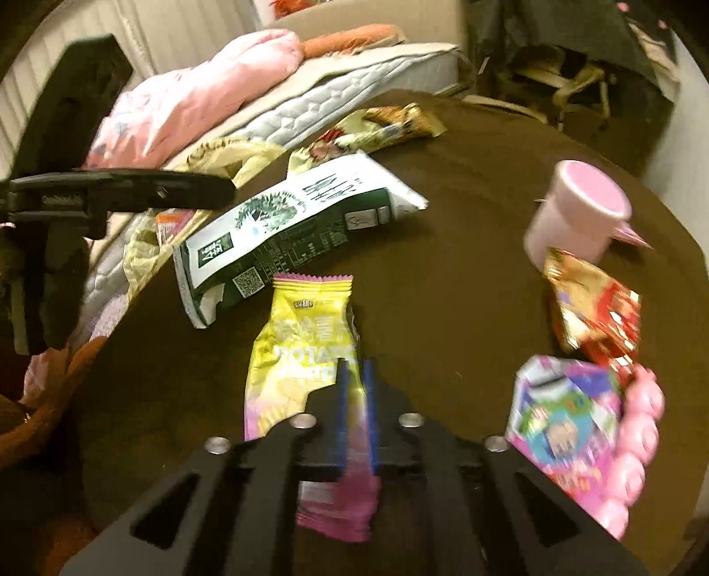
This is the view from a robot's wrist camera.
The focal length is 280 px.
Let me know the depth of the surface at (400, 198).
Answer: 17.0 cm.
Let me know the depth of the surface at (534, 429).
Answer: 9.5 cm.
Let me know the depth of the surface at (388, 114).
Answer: 23.2 cm.
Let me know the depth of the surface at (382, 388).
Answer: 9.6 cm.
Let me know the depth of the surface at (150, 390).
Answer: 14.7 cm.
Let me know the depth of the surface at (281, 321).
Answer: 13.7 cm.
